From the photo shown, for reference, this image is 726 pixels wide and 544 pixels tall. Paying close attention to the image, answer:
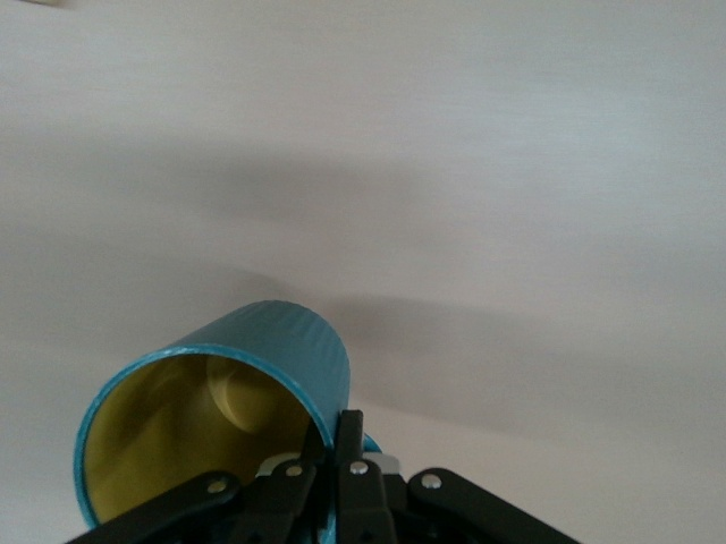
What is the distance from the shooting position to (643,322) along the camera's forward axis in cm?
27.0

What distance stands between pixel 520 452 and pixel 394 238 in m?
0.172

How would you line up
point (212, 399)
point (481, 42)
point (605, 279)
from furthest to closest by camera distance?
point (605, 279) → point (481, 42) → point (212, 399)

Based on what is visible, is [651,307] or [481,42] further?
[651,307]

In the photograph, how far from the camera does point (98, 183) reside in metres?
0.277

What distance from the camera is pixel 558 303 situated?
0.271 metres

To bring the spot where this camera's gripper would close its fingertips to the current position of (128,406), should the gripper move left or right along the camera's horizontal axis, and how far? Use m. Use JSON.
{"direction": "left", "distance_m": 0.077}

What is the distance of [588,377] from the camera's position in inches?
11.09

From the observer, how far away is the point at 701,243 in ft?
0.836

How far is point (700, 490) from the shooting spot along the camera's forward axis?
295mm

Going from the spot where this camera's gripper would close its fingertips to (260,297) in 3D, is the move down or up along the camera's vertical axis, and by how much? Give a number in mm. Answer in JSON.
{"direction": "up", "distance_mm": 44}

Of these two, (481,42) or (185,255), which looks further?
(185,255)

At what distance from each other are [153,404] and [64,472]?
0.784 ft

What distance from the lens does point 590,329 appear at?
274 millimetres

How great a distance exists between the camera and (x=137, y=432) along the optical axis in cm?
16.8

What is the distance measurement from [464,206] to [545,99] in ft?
0.240

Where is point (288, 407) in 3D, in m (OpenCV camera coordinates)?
(-0.039, 0.068, 0.222)

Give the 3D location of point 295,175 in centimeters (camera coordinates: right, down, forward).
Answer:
(-4.2, -6.0, 26.5)

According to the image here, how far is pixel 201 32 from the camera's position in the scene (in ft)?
0.817

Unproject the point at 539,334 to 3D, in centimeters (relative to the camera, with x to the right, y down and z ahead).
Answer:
(11.0, 3.9, 27.7)

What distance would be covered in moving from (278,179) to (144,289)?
0.393ft

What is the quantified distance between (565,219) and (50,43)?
0.321 m

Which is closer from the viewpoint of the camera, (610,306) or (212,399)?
(212,399)

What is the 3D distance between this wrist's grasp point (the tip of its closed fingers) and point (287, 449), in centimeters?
7.0

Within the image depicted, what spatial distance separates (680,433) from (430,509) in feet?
0.886

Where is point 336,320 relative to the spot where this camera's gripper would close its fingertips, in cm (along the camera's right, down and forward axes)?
(-0.8, -3.0, 12.2)

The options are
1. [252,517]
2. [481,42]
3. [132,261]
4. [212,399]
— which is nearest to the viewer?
[252,517]
